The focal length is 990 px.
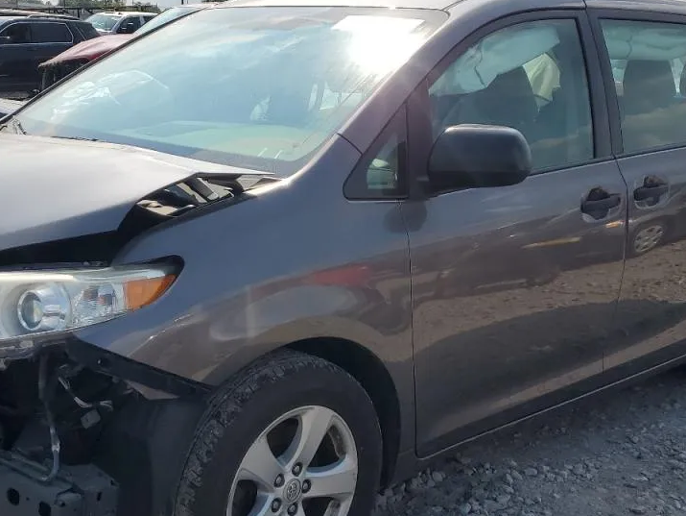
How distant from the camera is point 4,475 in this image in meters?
2.43

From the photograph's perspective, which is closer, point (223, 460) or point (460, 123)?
point (223, 460)

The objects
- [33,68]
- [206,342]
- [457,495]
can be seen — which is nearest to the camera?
[206,342]

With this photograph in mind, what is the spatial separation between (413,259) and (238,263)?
65 centimetres

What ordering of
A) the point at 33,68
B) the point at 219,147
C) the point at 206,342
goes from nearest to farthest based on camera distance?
the point at 206,342
the point at 219,147
the point at 33,68

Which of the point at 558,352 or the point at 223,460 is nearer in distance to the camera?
the point at 223,460

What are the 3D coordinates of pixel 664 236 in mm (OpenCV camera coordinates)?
(1301, -84, 4061)

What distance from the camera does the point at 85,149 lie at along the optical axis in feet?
10.0

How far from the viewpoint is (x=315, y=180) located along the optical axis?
2873mm

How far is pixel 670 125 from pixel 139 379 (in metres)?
2.75

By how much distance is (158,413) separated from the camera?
2514mm

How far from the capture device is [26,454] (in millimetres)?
2520

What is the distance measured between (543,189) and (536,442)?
1.30 metres

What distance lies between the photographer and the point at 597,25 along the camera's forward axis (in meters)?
3.95

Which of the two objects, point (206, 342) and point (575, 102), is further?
point (575, 102)

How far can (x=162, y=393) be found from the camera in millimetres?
2468

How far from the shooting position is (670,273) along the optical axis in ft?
13.6

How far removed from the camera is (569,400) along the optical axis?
3849 millimetres

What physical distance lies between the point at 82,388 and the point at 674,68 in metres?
3.02

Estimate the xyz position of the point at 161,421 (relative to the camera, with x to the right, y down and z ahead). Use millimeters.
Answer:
(-466, 419, 2508)

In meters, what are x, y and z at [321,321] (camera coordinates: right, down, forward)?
(-0.06, 0.18, 2.79)

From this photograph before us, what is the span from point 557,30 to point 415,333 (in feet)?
4.68

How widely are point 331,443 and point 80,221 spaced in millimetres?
1017
